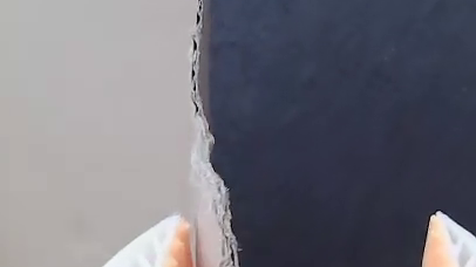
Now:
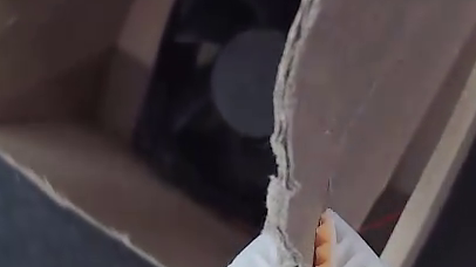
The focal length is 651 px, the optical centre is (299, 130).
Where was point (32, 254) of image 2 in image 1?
out of view
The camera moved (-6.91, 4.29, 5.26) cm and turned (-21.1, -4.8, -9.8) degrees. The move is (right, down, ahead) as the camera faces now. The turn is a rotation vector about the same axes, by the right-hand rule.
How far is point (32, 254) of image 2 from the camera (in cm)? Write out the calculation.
Match in image 1: out of view, so can't triangulate
Estimated depth ≈ 32.3 cm
